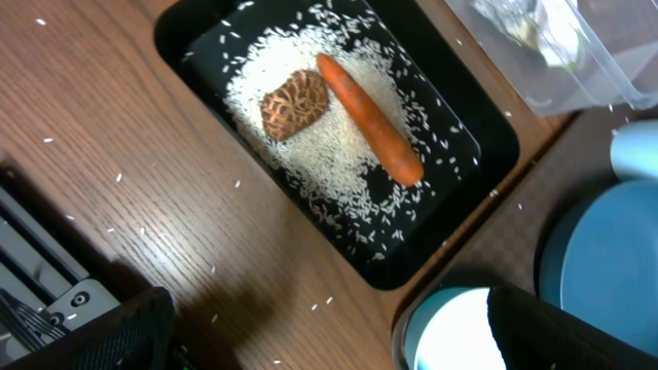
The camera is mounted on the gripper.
- Estimate the carrot's real width, not how big it looks in the image. In meters, please.
- 0.023 m.
- Estimate the true distance between the light-blue bowl at [599, 271] and the carrot at [389, 145]. In meters, please.
- 0.280 m.
